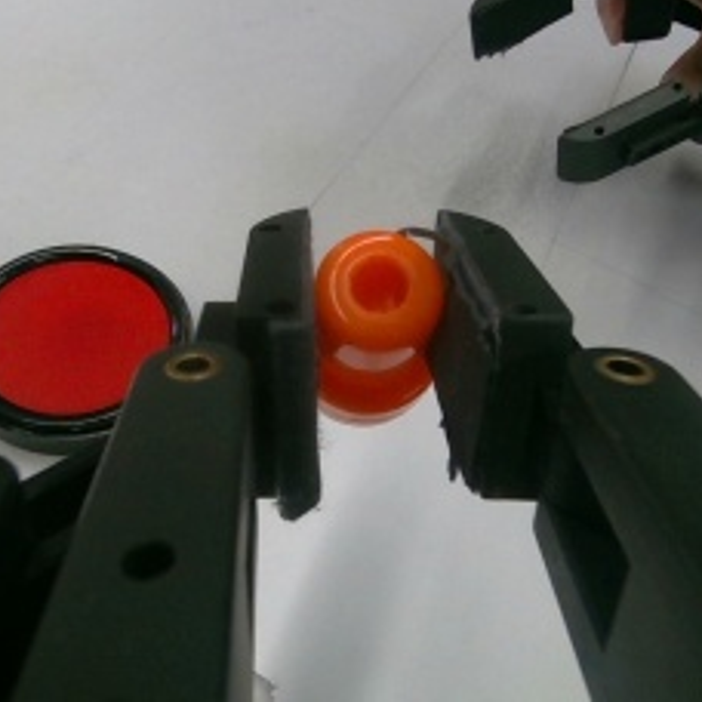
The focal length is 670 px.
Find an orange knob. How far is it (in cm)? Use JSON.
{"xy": [377, 275], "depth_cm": 10.4}
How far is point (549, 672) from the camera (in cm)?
18.0
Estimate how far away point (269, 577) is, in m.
0.18
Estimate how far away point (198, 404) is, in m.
0.07
